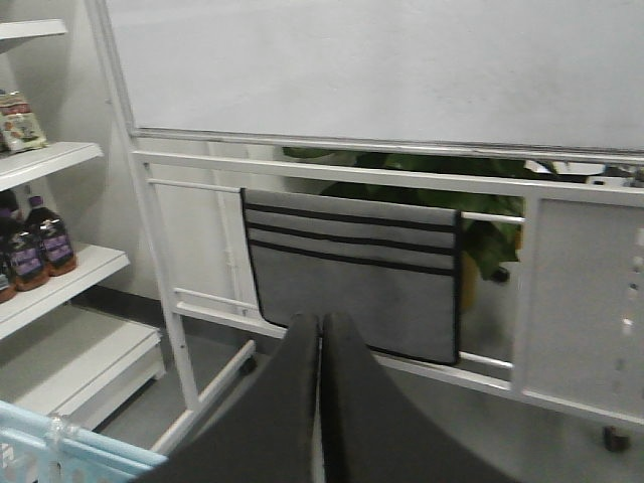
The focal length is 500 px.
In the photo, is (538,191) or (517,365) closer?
(538,191)

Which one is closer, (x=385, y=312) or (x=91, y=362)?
(x=385, y=312)

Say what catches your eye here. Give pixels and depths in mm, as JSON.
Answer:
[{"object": "basket", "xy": [60, 449], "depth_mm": 304}]

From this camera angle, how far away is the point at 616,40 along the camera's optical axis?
58.2 centimetres

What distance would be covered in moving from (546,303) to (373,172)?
12.79 inches

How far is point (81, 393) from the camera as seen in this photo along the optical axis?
126.2 centimetres

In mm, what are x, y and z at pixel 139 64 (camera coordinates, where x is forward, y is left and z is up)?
(900, 323, 291)

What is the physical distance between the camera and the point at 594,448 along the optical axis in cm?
118.6

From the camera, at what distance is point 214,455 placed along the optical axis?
63mm

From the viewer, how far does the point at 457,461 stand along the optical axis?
0.205 feet

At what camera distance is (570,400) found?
2.612ft

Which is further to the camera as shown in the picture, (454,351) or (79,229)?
(79,229)

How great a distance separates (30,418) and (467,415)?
1202 millimetres

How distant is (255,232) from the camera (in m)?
0.931

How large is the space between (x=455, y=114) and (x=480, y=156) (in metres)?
0.070

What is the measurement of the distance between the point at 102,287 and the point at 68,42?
2.748ft

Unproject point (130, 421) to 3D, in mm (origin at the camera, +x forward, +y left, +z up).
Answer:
(1378, 518, -535)

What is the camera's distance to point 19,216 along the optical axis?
123.3 cm
